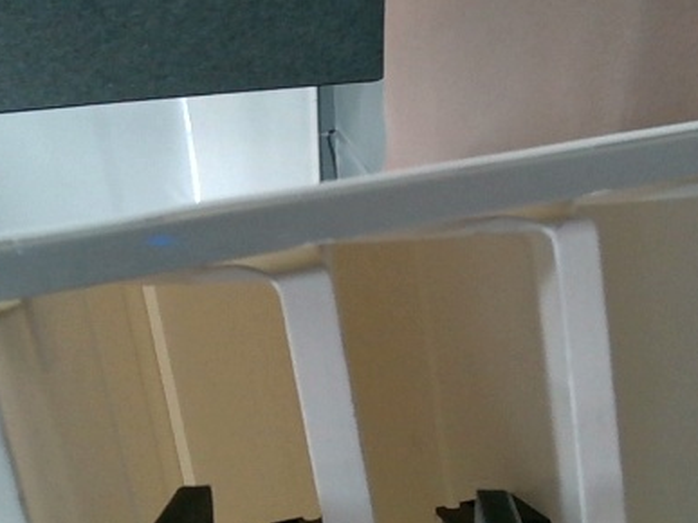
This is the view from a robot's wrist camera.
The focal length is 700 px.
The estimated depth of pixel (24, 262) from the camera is 13.4 centimetres.
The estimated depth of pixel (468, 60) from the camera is 44.0 centimetres.
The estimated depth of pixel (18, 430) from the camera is 13.4 centimetres.
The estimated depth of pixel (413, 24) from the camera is 52.0 centimetres.
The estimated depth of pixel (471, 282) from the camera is 23.4 centimetres.
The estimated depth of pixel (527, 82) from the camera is 36.9 centimetres.
